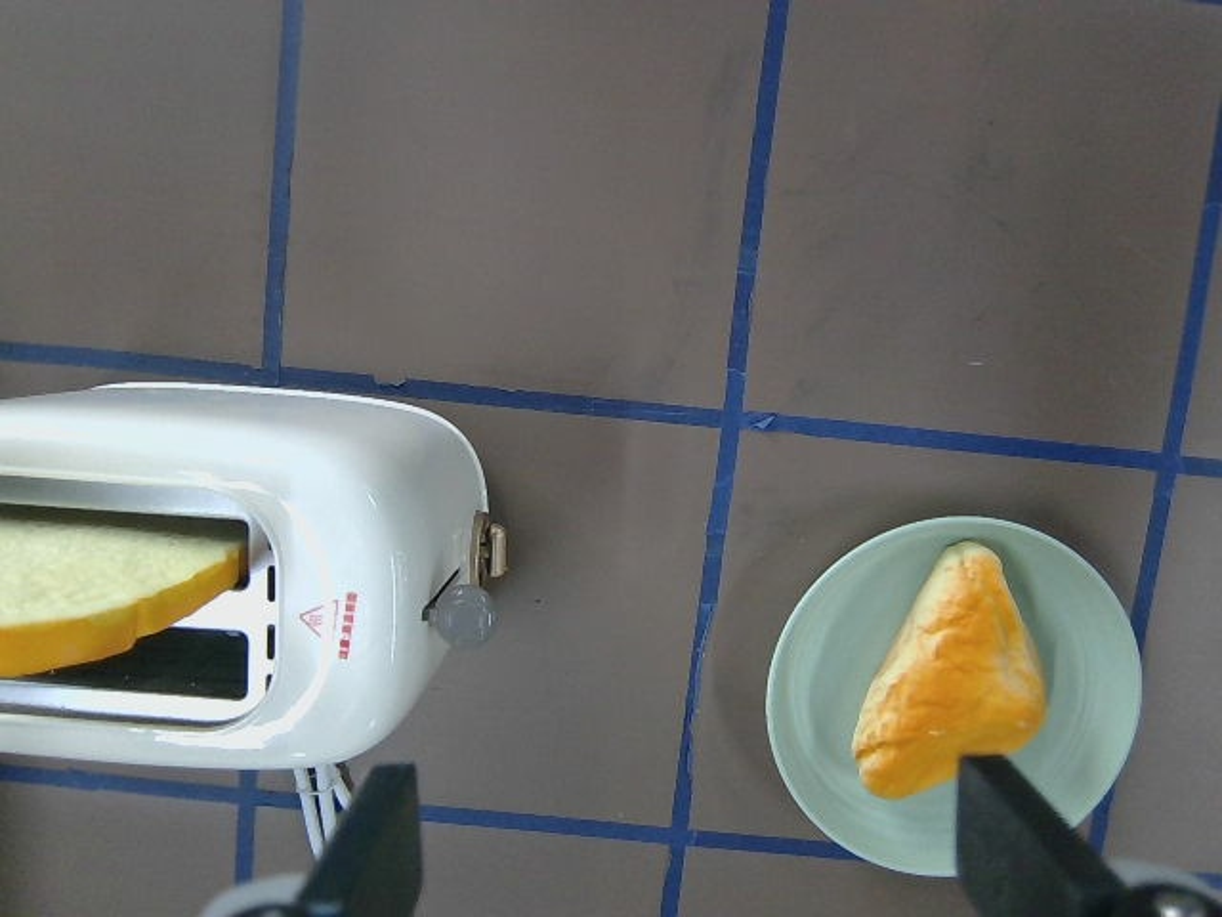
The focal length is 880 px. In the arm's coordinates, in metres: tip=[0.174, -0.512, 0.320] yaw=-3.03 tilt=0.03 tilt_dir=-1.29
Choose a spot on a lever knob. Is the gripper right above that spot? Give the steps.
Lever knob: at (461, 614)
Going straight down, the gripper lands at: (642, 527)
Offset right in the image ≈ -0.072 m
Offset up in the image ≈ -0.010 m
Image right, in the arm's axes = (cos(yaw), sin(yaw)) = (cos(-3.03), sin(-3.03)) = (-0.994, -0.111)
Image up, in the arm's axes = (-sin(yaw), cos(yaw)) = (0.111, -0.994)
Move = offset right * image right + offset up * image up = -0.072 * (-0.994, -0.111) + (-0.010) * (0.111, -0.994) = (0.070, 0.018) m
Goal = tip + move = (0.174, -0.512) + (0.070, 0.018) = (0.244, -0.494) m
Distance to move = sqrt(0.070^2 + 0.018^2) = 0.072 m
Lined up (within 0.02 m)? 0.072 >= 0.02, so no
